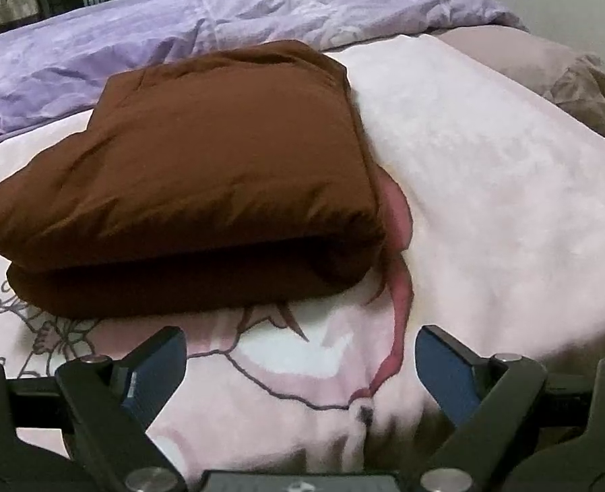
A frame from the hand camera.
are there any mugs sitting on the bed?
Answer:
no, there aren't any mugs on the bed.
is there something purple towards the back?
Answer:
yes, some purple fabric
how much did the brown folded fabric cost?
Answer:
can't tell from a photo
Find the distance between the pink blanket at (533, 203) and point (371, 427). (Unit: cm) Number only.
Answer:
21.2
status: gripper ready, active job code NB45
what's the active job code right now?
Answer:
the active job code is NB45.
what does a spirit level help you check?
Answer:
whether a surface is level
